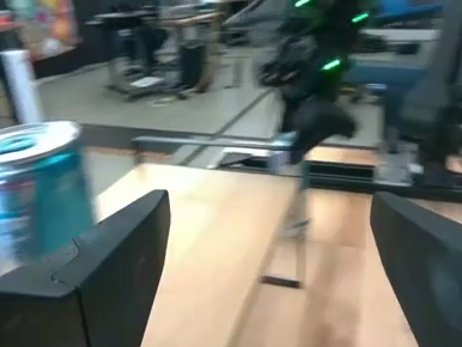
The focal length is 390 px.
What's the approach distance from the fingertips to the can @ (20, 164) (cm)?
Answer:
about 5.2 centimeters
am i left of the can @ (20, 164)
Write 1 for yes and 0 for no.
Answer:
0
